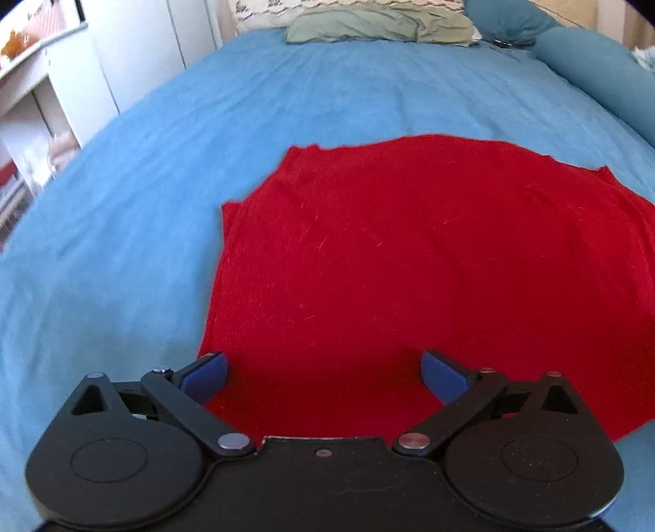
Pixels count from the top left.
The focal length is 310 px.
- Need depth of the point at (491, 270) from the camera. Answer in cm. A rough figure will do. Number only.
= 16
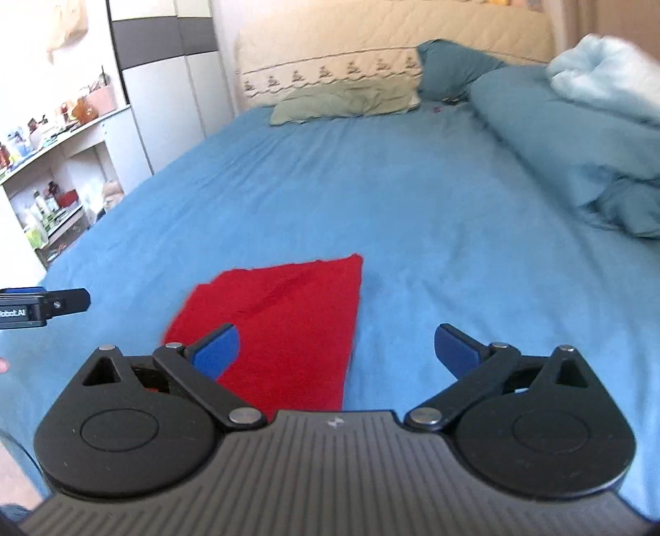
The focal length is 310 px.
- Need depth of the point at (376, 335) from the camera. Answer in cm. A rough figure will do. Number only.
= 31
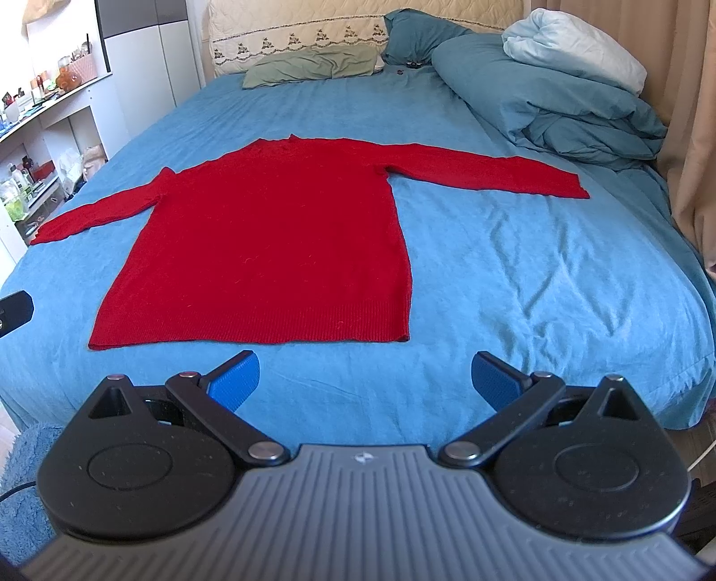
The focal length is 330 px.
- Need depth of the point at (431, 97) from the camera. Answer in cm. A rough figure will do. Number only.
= 101
